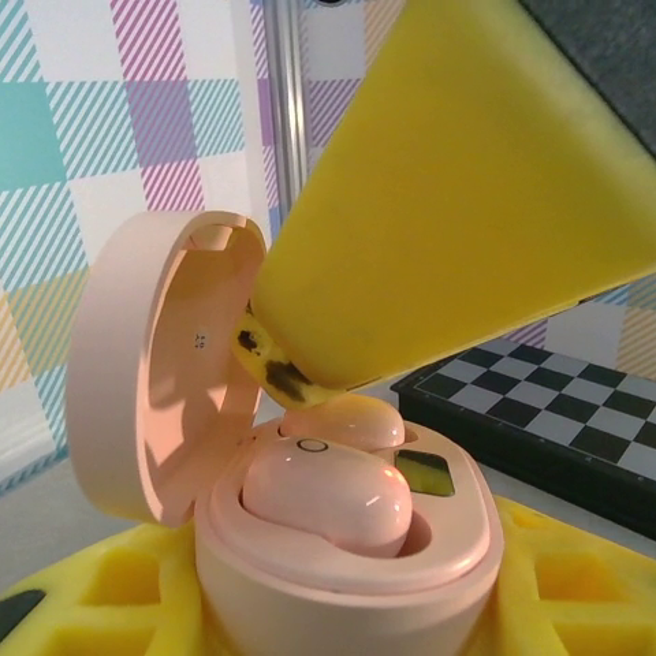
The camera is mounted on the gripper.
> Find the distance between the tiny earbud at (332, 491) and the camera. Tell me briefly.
Approximately 6.1 cm.
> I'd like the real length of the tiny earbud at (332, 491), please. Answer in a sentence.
It measures roughly 2.1 cm.
